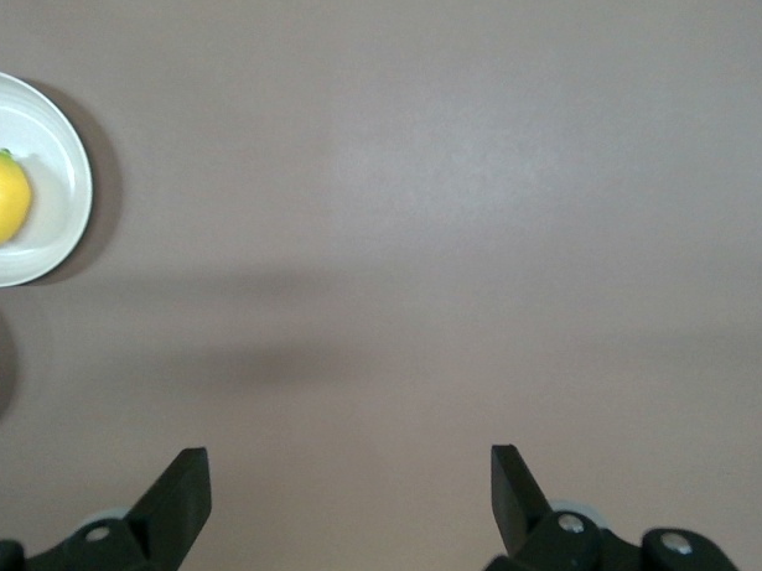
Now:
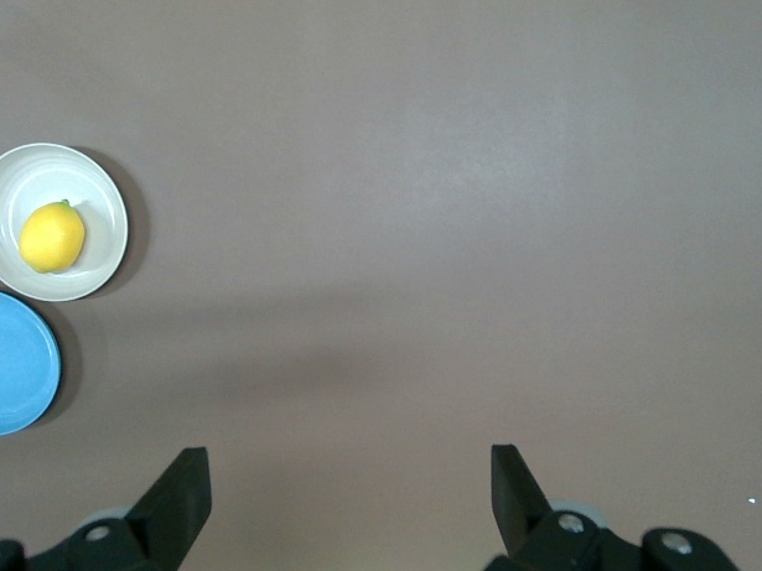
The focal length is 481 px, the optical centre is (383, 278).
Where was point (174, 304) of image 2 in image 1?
[147, 300]
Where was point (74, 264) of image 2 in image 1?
[14, 239]
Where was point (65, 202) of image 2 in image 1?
[4, 153]
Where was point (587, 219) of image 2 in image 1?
[679, 236]
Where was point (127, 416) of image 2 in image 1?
[73, 441]
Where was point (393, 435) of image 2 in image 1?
[415, 483]
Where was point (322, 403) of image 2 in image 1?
[330, 439]
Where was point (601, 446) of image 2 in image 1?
[664, 510]
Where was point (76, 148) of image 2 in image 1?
[27, 81]
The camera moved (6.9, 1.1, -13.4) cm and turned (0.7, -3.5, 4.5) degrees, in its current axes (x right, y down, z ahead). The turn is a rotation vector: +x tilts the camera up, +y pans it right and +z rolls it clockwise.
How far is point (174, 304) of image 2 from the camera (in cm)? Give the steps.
Same point in image 1: (147, 300)
Lens distortion: small
Corrected for the turn = (147, 300) rotated by (-0.7, 3.5, -4.5) degrees = (185, 322)
Shift in y = 322 - 304 = 18 px
Pixels from centre = 322 - 278 = 44 px
Depth = (focal length × move down - pixels from centre × move ahead) / shift = (481 × 1.1 - 44 × (-13.4)) / 18 = (529.1 - (-589.6)) / 18 = 1118.7 / 18 = 62.2 cm
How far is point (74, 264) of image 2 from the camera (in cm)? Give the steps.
Same point in image 1: (14, 239)
Lens distortion: small
Corrected for the turn = (14, 239) rotated by (-0.7, 3.5, -4.5) degrees = (57, 273)
Shift in x = 57 - 74 = -17 px
Pixels from centre = 57 - 383 = -326 px
Depth = (focal length × move right - pixels from centre × move ahead) / shift = (481 × 6.9 - (-326) × (-13.4)) / (-17) = (3318.9 - 4368.4) / (-17) = -1049.5 / (-17) = 61.7 cm
